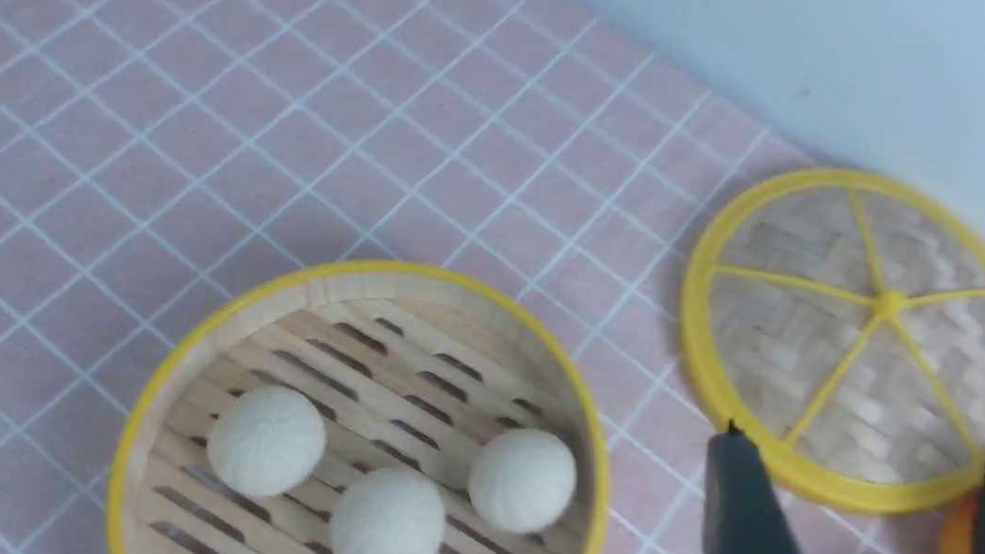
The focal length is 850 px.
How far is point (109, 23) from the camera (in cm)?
55.0
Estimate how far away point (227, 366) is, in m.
0.426
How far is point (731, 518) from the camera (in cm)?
9.2
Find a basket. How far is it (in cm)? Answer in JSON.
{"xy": [425, 365], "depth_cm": 45.5}
